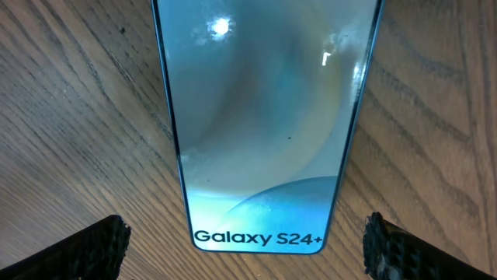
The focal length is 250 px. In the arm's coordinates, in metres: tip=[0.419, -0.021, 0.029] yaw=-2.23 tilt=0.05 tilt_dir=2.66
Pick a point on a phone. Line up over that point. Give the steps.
Phone: pixel (265, 58)
Going straight down, the gripper lands at: (246, 187)
Offset right in the picture ≈ 0.006 m
Offset up in the picture ≈ 0.058 m
Picture right, in the arm's axes = (cos(yaw), sin(yaw)) = (cos(-2.23), sin(-2.23)) = (-0.612, -0.790)
Picture up, in the arm's axes = (-sin(yaw), cos(yaw)) = (0.790, -0.612)
Move = offset right · picture right + offset up · picture up = 0.006 · (-0.612, -0.790) + 0.058 · (0.790, -0.612) = (0.042, -0.040) m
Goal = tip + move = (0.419, -0.021) + (0.042, -0.040) = (0.461, -0.061) m
Distance to move = √(0.042² + (-0.040)²) = 0.058 m
Already lined up (within 0.02 m)? 0.058 ≥ 0.02, so no
